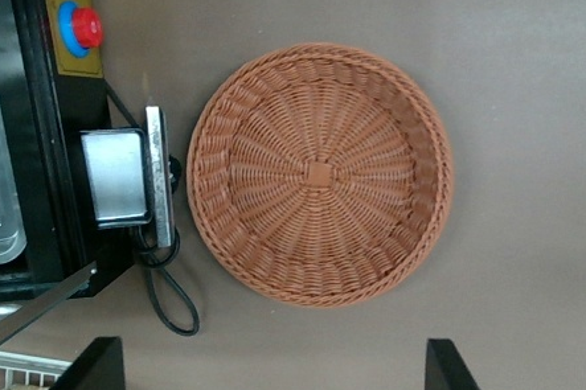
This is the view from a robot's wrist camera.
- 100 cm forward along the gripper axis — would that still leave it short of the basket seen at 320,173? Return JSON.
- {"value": false}
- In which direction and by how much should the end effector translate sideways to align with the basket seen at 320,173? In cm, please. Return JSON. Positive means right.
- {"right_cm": 1.9}
